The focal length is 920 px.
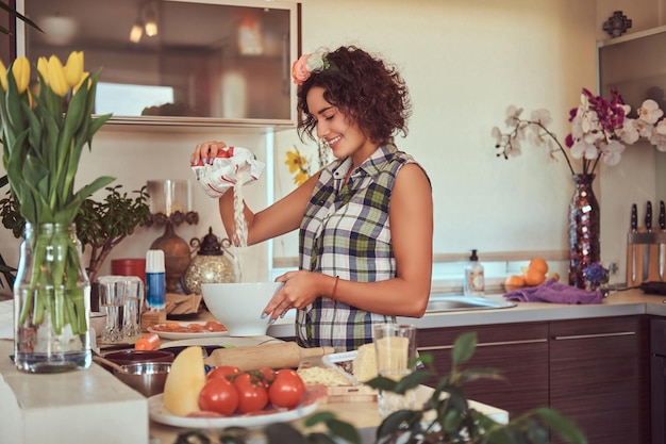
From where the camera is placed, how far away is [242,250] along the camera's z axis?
3.52 m

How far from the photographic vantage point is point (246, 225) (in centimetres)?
256

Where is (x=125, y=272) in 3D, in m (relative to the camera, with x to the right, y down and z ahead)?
(-0.76, 0.18, 3.36)

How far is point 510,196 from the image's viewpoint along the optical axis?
13.8 ft

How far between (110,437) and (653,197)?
12.4ft

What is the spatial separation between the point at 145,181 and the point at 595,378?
1.90 meters

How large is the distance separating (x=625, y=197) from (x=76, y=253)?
349 centimetres

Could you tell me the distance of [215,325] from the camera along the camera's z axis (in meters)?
2.70

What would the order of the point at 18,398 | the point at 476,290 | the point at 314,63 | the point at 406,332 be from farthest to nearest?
the point at 476,290 > the point at 314,63 > the point at 406,332 > the point at 18,398

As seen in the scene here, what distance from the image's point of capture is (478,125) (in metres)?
4.13

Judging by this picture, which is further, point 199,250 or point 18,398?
point 199,250

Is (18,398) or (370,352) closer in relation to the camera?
(18,398)

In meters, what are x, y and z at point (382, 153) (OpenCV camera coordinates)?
(0.12, -0.17, 2.29)

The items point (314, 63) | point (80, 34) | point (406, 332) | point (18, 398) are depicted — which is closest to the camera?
point (18, 398)

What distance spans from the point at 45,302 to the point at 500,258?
3006 millimetres

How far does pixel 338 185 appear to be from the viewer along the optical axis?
7.91 feet

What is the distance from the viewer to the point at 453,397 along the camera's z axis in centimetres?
103

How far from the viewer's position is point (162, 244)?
3.47 metres

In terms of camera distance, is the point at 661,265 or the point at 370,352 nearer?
the point at 370,352

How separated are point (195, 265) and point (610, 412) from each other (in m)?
1.69

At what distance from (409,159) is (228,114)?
1.25 m

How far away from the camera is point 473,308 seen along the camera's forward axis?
3.50 metres

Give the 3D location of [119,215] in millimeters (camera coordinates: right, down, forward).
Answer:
(-718, -21, 3098)
